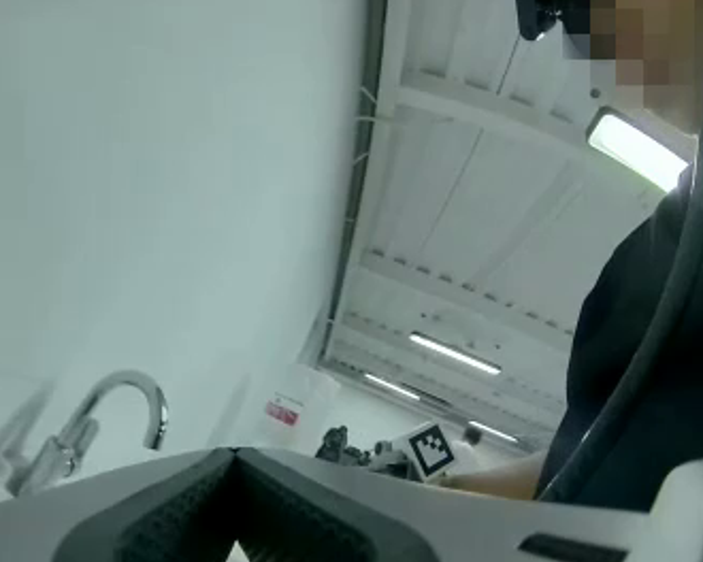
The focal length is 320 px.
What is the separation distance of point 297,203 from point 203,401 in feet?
2.76

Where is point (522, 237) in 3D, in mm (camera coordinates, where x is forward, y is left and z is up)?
(2558, -1336, 332)

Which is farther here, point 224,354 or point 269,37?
point 224,354

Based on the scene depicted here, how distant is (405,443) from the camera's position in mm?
392

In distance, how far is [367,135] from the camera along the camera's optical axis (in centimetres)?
202.3

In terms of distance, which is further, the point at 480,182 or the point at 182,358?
the point at 480,182

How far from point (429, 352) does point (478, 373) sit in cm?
92.3

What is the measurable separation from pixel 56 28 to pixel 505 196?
2.53 metres

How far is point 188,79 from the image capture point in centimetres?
42.4

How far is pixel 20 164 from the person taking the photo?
20.1cm

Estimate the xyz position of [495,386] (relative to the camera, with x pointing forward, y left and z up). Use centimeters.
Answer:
(525.4, -238.1, -164.0)

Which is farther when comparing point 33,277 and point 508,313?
point 508,313

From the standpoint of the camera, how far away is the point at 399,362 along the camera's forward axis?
21.023 ft

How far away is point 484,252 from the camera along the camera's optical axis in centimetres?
287.3

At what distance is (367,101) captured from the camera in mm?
1782

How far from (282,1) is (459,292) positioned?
10.317 ft

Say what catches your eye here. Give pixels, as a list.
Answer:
- faucet (92, 416)

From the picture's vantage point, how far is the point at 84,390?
390mm
